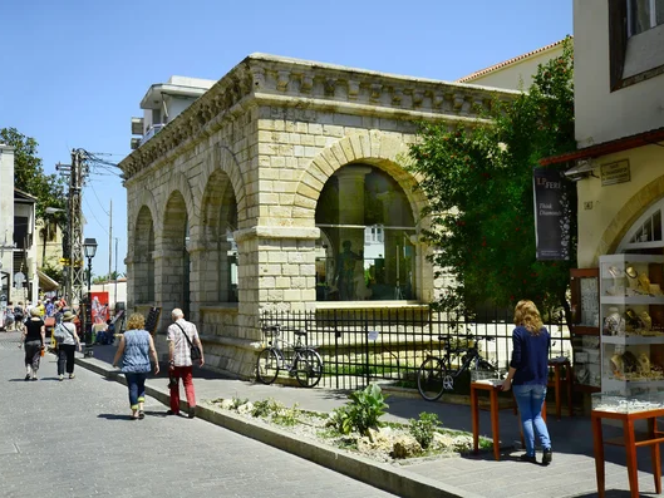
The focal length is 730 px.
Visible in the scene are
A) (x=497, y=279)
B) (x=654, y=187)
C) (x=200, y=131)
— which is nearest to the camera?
(x=654, y=187)

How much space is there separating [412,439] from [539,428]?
4.41ft

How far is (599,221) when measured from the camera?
370 inches

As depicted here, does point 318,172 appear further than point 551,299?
Yes

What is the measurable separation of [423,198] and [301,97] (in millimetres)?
3718

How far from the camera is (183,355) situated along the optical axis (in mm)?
11910

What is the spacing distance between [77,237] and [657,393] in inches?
1121

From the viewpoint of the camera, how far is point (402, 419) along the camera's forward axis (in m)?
9.91

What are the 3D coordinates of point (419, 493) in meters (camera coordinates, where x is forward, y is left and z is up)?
(6.52, -0.78, -2.19)

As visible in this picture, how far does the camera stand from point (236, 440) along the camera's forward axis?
972 cm

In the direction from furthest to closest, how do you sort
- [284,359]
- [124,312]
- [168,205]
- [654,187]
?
[124,312]
[168,205]
[284,359]
[654,187]

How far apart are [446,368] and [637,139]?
5175mm

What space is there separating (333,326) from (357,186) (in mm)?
3419

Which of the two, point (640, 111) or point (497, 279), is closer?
point (640, 111)

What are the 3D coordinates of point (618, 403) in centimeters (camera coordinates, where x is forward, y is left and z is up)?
(582, -229, -123)

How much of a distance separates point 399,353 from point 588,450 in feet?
28.2

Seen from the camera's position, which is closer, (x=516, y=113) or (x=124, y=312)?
(x=516, y=113)

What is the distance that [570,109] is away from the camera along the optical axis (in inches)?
476

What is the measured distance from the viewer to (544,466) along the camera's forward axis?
7.13 m

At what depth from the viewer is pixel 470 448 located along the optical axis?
791 centimetres

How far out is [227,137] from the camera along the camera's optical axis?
16840 millimetres

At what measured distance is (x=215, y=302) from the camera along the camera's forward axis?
18612mm

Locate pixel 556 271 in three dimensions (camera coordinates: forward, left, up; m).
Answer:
(11.09, -3.42, -0.34)
